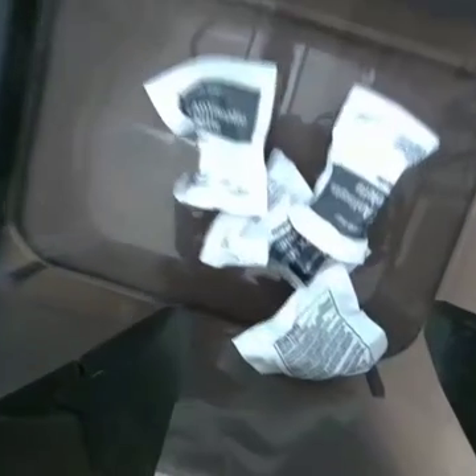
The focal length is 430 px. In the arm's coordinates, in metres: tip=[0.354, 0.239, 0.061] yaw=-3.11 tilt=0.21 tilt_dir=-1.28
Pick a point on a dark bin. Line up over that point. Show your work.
Dark bin: at (458, 146)
Going straight down, the gripper lands at: (298, 275)
Offset right in the image ≈ 0.058 m
Offset up in the image ≈ 0.046 m
Image right, in the arm's axes = (cos(yaw), sin(yaw)) = (cos(-3.11), sin(-3.11)) = (-1.000, -0.032)
Image up, in the arm's axes = (-sin(yaw), cos(yaw)) = (0.032, -1.000)
Move = offset right × image right + offset up × image up = 0.058 × (-1.000, -0.032) + 0.046 × (0.032, -1.000) = (-0.057, -0.048) m
Target = tip + move = (0.354, 0.239) + (-0.057, -0.048) = (0.297, 0.191) m
Length of the move = √((-0.057)² + (-0.048)²) = 0.075 m
Already lined up (within 0.02 m)? 0.075 ≥ 0.02, so no
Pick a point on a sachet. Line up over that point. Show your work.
Sachet: at (308, 329)
Going straight down, the gripper lands at: (298, 275)
Offset right in the image ≈ 0.003 m
Offset up in the image ≈ -0.016 m
Image right, in the arm's axes = (cos(yaw), sin(yaw)) = (cos(-3.11), sin(-3.11)) = (-1.000, -0.032)
Image up, in the arm's axes = (-sin(yaw), cos(yaw)) = (0.032, -1.000)
Move = offset right × image right + offset up × image up = 0.003 × (-1.000, -0.032) + (-0.016) × (0.032, -1.000) = (-0.004, 0.016) m
Target = tip + move = (0.354, 0.239) + (-0.004, 0.016) = (0.350, 0.255) m
Length of the move = √((-0.004)² + 0.016²) = 0.016 m
Already lined up (within 0.02 m)? 0.016 < 0.02, so yes
